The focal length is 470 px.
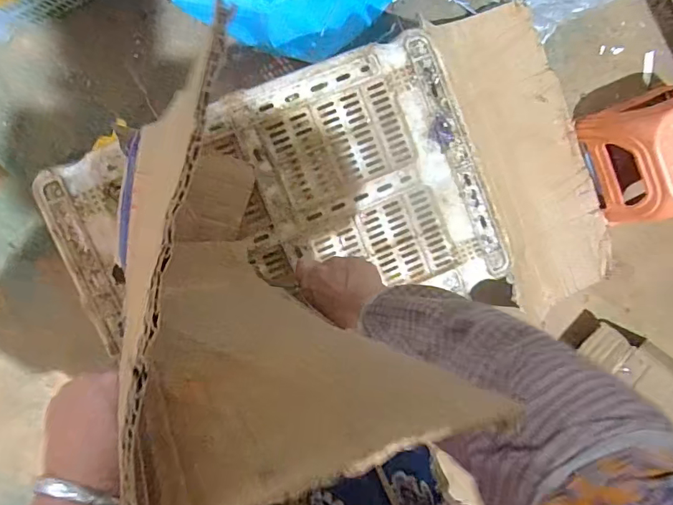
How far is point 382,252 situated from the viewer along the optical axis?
0.686 meters

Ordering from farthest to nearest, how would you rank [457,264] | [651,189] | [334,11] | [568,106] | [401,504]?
[568,106], [651,189], [334,11], [457,264], [401,504]

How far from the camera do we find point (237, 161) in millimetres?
639

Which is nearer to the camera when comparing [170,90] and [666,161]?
[666,161]

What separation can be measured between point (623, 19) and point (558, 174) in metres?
0.376

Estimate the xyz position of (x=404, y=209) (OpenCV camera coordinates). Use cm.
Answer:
(9.9, -6.6, 67.6)

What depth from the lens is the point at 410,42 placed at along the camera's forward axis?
0.624 m

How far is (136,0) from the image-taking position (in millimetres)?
901

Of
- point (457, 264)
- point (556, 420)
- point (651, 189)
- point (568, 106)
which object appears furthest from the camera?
point (568, 106)

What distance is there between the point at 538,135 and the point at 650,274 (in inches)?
20.52

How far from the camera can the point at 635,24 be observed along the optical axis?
99.8cm

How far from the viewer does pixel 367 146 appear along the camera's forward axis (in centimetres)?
66.0

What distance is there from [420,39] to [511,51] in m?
0.452

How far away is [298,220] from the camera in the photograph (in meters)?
0.664

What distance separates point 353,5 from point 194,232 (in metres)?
0.517

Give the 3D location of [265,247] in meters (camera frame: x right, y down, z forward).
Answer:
(-0.099, -0.011, 0.667)

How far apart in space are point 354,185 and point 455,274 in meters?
0.198

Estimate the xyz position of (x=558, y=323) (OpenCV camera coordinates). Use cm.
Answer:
(50.4, 15.5, 108.0)

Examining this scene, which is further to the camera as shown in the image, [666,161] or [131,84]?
[131,84]

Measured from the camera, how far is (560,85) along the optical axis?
3.337 feet

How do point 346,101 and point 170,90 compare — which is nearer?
point 346,101

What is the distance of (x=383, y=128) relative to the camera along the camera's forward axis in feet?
2.151

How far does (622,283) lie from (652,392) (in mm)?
236
